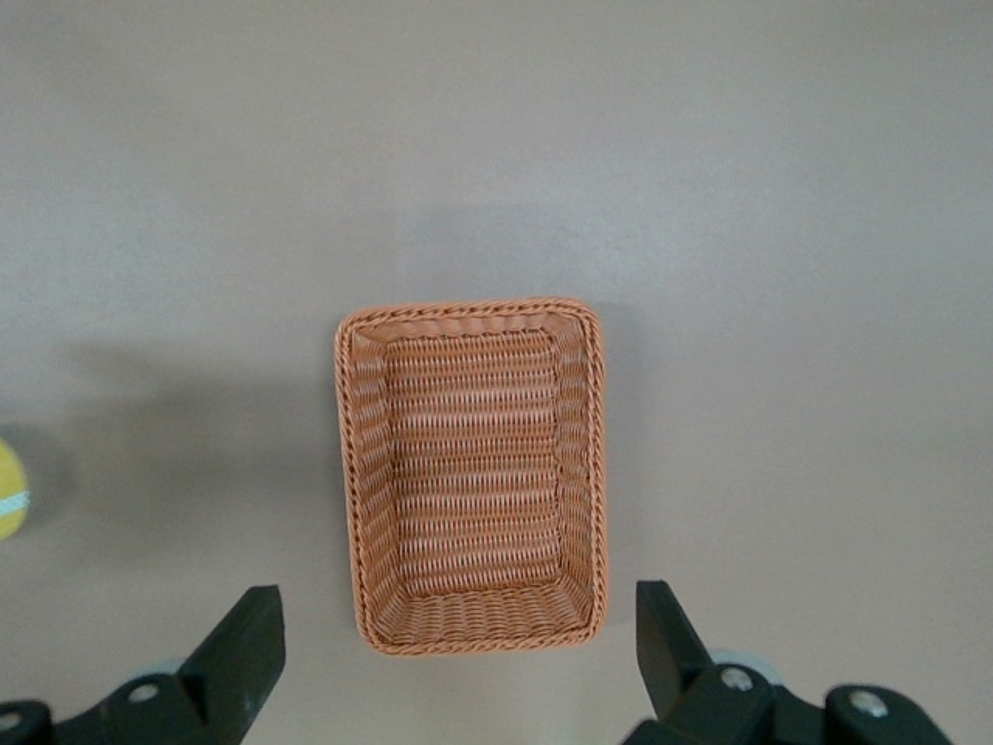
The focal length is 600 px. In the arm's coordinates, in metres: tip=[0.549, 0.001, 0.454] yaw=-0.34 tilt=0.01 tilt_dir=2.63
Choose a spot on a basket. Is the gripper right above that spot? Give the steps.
Basket: pixel (470, 402)
Going straight down, the gripper lands at: (489, 383)
Error right in the image ≈ -0.019 m
Error up in the image ≈ -0.019 m
Image right, in the arm's axes = (cos(yaw), sin(yaw)) = (cos(-0.34), sin(-0.34)) = (0.943, -0.333)
Image up, in the arm's axes = (-sin(yaw), cos(yaw)) = (0.333, 0.943)
Move = error right × image right + error up × image up = -0.019 × (0.943, -0.333) + (-0.019) × (0.333, 0.943) = (-0.024, -0.012) m
Goal = tip + move = (0.549, 0.001) + (-0.024, -0.012) = (0.525, -0.011) m
Distance to move = √((-0.024)² + (-0.012)²) = 0.027 m
Lined up (within 0.02 m)? 0.027 ≥ 0.02, so no
